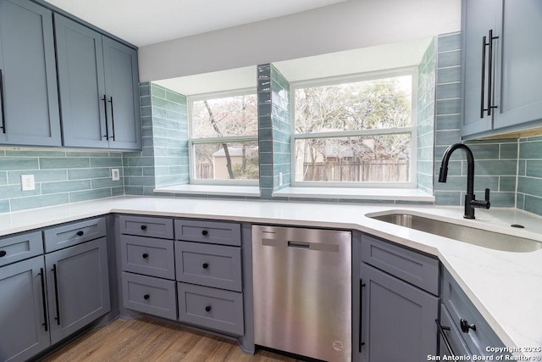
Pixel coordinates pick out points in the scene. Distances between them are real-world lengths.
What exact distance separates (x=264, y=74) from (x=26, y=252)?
6.31ft

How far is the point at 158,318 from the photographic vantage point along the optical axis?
200cm

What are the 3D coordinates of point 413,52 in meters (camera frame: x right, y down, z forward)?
(1.02, -0.92, 1.85)

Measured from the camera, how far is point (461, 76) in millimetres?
1602

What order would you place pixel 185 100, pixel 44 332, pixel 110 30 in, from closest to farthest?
pixel 44 332
pixel 110 30
pixel 185 100

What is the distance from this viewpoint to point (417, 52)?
1.85 metres

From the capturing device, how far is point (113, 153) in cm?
253

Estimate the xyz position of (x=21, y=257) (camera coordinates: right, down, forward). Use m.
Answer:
(-1.40, 0.43, 1.45)

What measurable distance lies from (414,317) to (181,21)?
2.41 meters

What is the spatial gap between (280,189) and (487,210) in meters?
1.41

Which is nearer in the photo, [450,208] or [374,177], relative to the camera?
[450,208]

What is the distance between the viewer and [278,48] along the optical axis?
1994 mm

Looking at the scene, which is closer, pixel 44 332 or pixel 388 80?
pixel 44 332

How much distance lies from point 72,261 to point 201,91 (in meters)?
1.88

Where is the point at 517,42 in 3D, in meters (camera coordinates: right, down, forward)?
(1.01, -0.57, 1.06)

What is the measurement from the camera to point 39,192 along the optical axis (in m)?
1.95

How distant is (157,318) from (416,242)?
1933 millimetres

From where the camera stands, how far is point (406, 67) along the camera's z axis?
211cm

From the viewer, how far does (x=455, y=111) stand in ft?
5.38

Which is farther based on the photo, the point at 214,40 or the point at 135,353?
the point at 214,40

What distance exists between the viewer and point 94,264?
1.84 meters

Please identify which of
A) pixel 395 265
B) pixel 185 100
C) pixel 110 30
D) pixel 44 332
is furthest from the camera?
pixel 185 100

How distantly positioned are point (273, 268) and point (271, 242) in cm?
16
